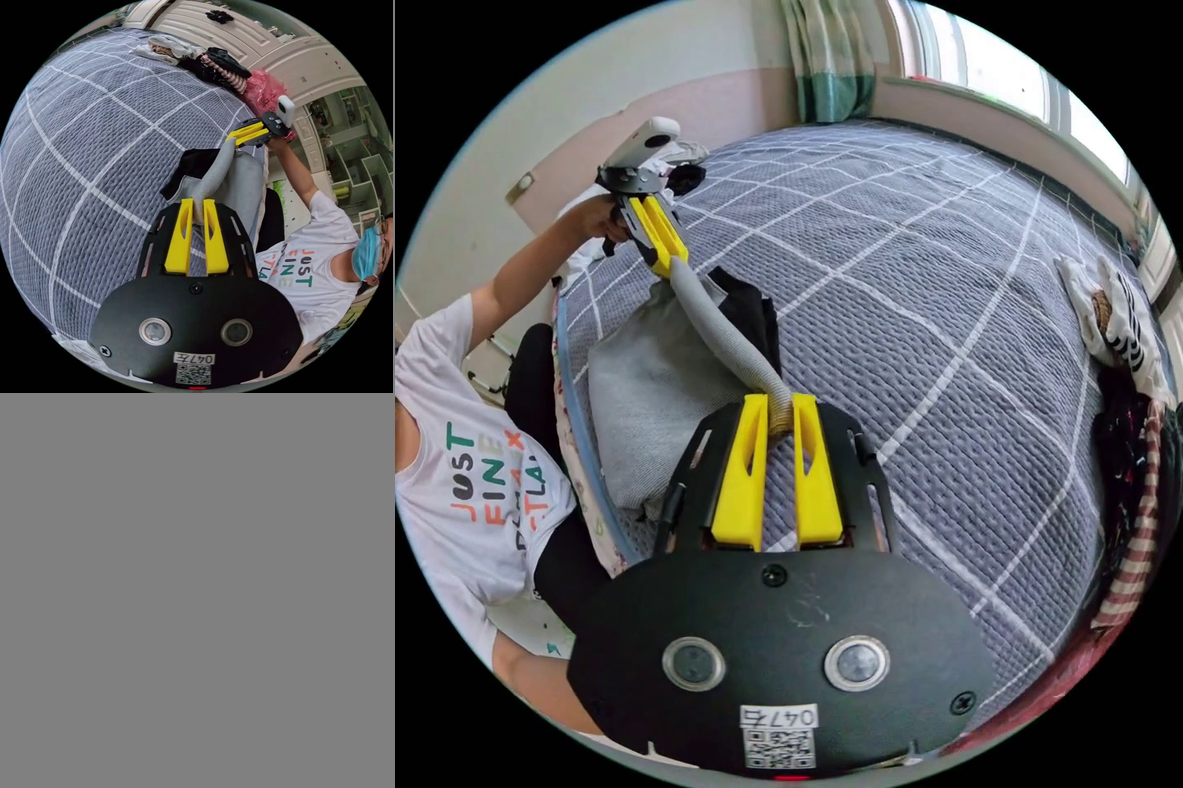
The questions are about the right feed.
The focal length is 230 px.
I need to know which is nearer the camera, pixel (987, 435) or pixel (899, 254).
Closer: pixel (987, 435)
please estimate depth for the blue-grey checked quilt at (953, 271)
Give it in millimetres.
It's 243 mm away.
Please report the distance between the lens and pixel (767, 535). Give it in millimetres.
It's roughly 177 mm from the lens.
Quick one: depth of pixel (942, 568) (millimetres)?
About 139 mm.
Pixel (959, 547) closer than 100 mm to the lens? True or false?
false
Depth of pixel (971, 372) from the viewer (millimetres)?
The camera is 195 mm from pixel (971, 372).
